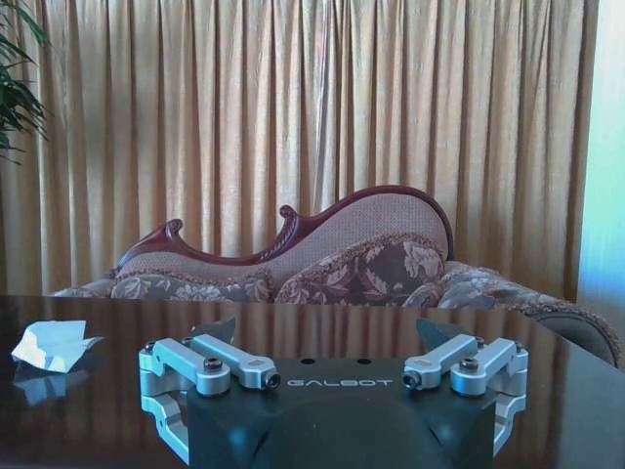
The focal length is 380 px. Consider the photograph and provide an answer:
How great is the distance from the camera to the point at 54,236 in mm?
2430

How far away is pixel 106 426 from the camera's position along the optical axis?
0.321m

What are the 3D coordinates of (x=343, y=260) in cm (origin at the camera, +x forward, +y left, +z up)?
(162.2, -14.8, -10.0)

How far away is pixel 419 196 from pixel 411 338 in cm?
139.6

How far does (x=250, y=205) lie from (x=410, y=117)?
44.94 inches

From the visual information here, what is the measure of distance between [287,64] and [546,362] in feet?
7.363

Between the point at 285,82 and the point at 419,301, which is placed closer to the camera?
the point at 419,301

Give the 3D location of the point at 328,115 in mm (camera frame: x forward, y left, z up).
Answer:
(2331, -124, 739)

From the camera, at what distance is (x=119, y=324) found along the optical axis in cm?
57.0

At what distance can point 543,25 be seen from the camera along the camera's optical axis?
2.303 m

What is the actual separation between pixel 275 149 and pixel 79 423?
7.124ft

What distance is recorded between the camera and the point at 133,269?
1.835 meters

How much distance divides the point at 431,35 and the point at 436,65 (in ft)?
0.593

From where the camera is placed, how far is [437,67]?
2340 millimetres

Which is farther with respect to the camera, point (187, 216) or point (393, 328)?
point (187, 216)

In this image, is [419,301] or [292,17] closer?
[419,301]

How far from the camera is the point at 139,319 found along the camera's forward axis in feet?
1.960

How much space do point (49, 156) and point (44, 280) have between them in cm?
79.5

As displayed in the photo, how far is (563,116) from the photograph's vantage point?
2.321 metres

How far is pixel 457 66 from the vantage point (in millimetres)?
2320

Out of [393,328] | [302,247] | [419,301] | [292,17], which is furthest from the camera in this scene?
[292,17]

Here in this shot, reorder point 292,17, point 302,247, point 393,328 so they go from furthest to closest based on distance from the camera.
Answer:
point 292,17 > point 302,247 > point 393,328

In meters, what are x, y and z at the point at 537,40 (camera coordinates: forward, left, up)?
(2.308, -1.399, 1.197)
